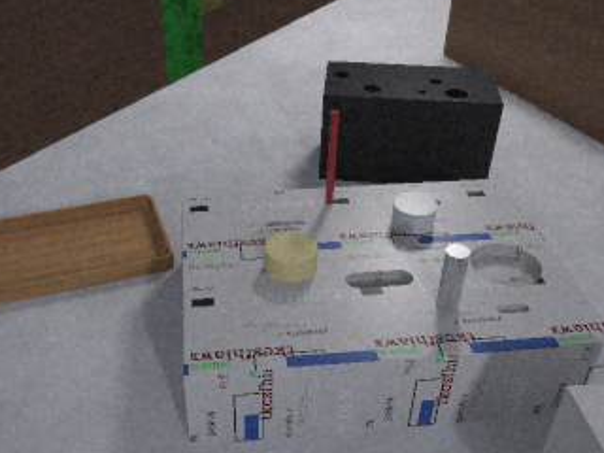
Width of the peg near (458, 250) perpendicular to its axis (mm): 11
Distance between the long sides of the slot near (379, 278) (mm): 13
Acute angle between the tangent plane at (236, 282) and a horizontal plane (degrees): 0
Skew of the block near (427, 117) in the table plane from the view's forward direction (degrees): 87
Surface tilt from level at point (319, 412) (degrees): 90
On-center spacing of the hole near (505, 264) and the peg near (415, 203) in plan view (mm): 58
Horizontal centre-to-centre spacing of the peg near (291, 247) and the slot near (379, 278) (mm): 47
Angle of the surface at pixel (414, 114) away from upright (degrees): 0
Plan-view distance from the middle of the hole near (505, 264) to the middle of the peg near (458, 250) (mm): 50
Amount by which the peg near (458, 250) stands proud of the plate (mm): 33
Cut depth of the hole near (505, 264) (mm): 8
